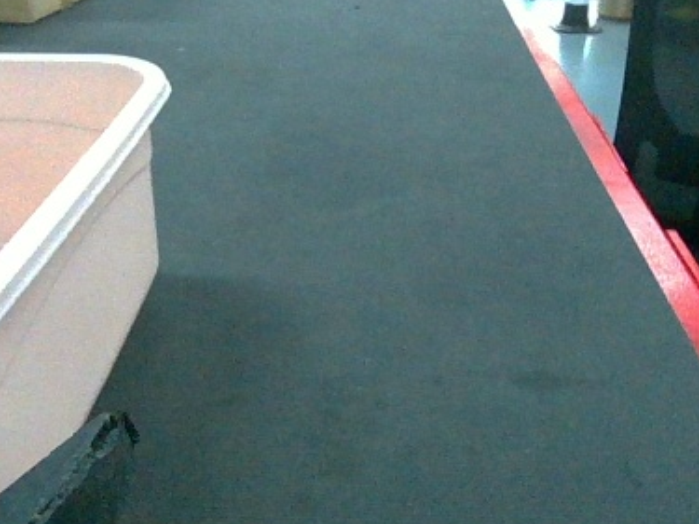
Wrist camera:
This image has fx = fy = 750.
depth excess of the spot at (317,254) over the spot at (666,332) (inches) = 3.4
distance from camera to the spot at (675,297) (inches) = 20.1
depth order the spot at (23,181) vs the spot at (323,49) - farther = spot at (323,49)
further back: the spot at (370,36) or the spot at (452,463) = spot at (370,36)
distance from the spot at (23,181) to the spot at (317,254) (inches) = 8.2
distance the spot at (323,49) to the spot at (675,297) (inches) = 26.5
